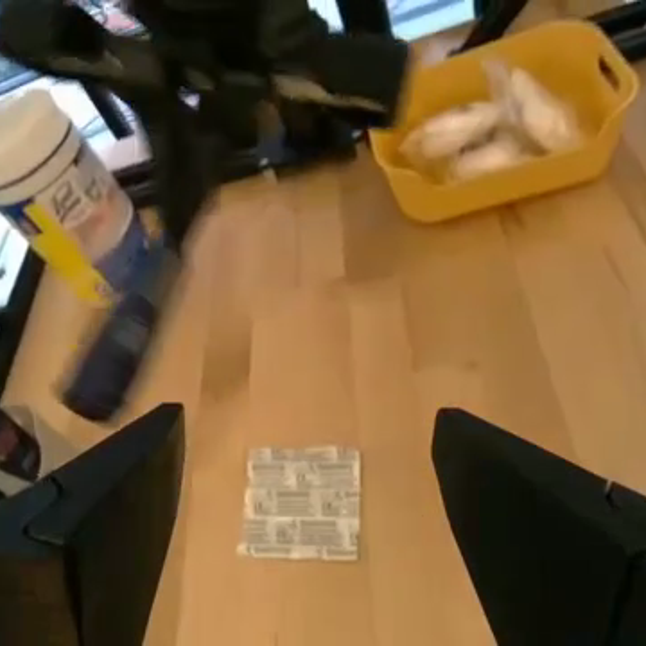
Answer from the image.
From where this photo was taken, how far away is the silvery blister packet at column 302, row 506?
17 in
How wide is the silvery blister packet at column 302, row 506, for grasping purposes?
3 in
